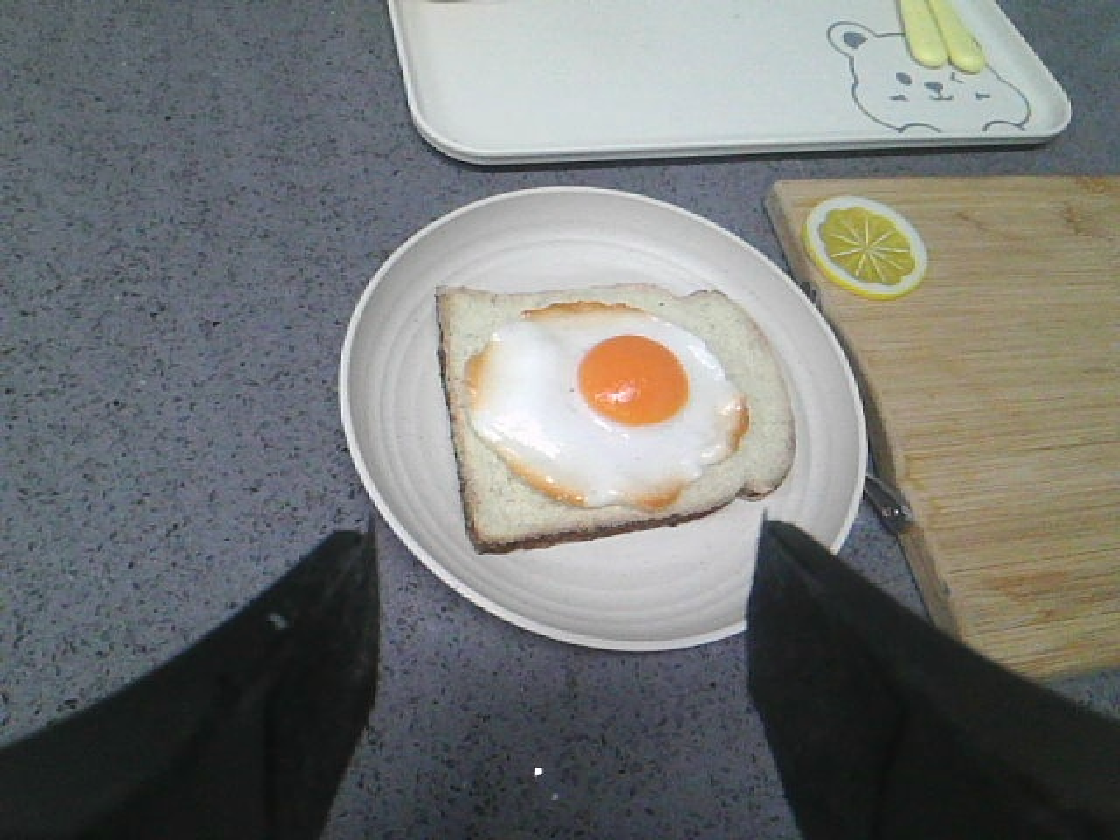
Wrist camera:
<question>Estimate the camera's range to the sandwich. A rough figure will do.</question>
<answer>31cm</answer>
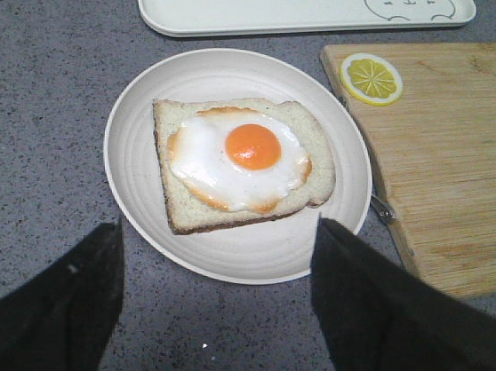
<question>Estimate the camera's range to the sandwich. A rough figure will do.</question>
<answer>31cm</answer>
